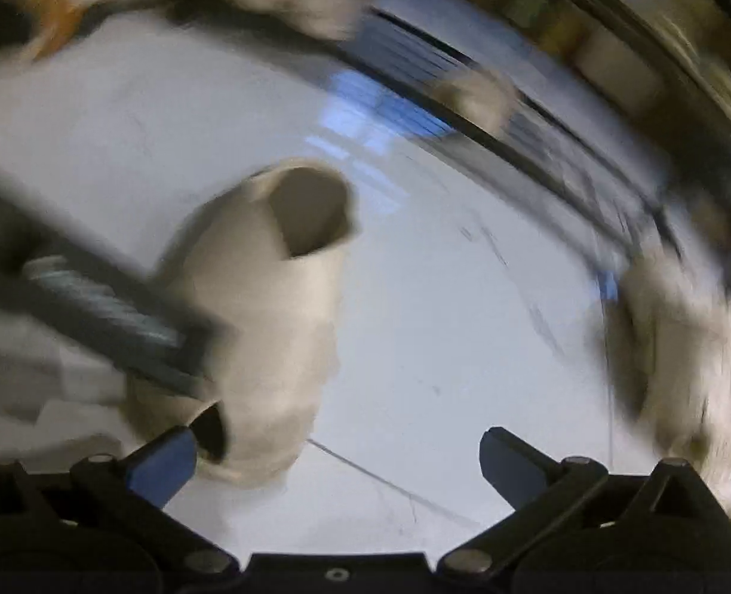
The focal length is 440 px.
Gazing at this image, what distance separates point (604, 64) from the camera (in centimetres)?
208.7

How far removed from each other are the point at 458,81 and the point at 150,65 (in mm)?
328

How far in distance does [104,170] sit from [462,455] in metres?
0.299

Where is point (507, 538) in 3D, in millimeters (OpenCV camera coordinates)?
(23, 37, 61)

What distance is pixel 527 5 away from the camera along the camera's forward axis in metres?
2.295

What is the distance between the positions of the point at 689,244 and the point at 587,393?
892mm

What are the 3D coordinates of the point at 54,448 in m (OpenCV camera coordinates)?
(-0.137, 0.065, 0.153)

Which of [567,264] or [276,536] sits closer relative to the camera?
[276,536]

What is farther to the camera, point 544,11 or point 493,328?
point 544,11

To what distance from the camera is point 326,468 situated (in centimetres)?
20.9

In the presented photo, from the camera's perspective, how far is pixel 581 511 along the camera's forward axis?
70 mm

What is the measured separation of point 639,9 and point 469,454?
45.1cm

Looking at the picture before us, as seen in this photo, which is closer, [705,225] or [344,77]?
[344,77]

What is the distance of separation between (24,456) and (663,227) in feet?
2.724

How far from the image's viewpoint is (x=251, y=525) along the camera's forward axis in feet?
0.576

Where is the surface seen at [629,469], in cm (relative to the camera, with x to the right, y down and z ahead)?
(22.4, 14.0, 30.7)

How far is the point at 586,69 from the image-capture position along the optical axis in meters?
2.154

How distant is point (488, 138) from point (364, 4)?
0.257 meters

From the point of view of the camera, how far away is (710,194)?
4.038 ft

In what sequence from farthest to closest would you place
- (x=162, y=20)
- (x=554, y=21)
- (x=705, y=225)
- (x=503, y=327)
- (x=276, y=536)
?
(x=554, y=21)
(x=705, y=225)
(x=162, y=20)
(x=503, y=327)
(x=276, y=536)

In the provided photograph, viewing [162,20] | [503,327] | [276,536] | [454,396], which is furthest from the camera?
[162,20]

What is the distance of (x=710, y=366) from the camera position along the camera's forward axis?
0.310 metres

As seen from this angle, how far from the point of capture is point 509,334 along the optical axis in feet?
1.095
